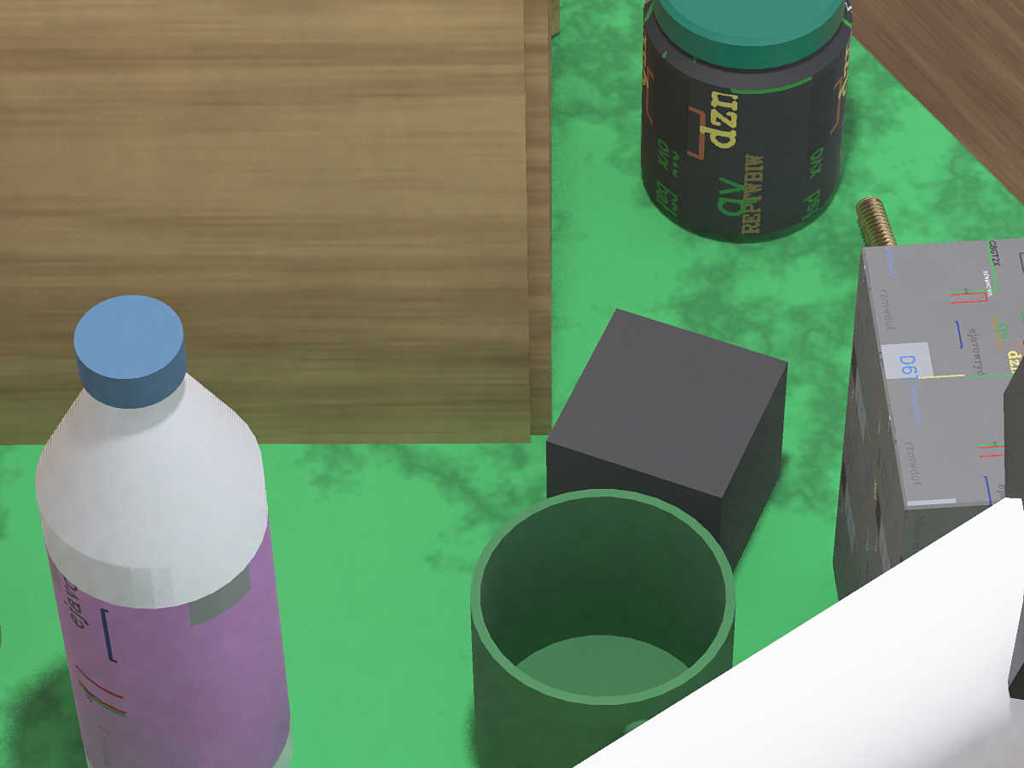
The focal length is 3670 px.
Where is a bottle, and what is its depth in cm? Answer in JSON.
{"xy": [162, 557], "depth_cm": 103.2}
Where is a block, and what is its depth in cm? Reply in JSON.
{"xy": [675, 426], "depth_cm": 116.7}
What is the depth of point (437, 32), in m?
1.09
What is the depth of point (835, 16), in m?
1.23
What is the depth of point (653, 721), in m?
0.64
